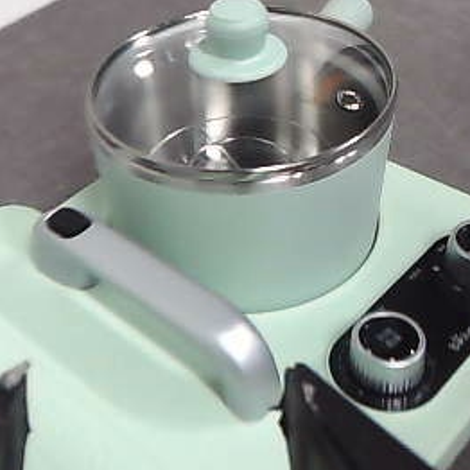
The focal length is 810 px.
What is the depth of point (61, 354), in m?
0.365
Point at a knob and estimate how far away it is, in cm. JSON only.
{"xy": [386, 339], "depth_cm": 37.1}
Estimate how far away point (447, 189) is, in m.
0.472
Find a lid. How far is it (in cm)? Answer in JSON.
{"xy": [287, 126], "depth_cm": 45.3}
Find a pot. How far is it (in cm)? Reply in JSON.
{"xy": [200, 189], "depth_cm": 36.8}
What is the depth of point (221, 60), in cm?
40.5
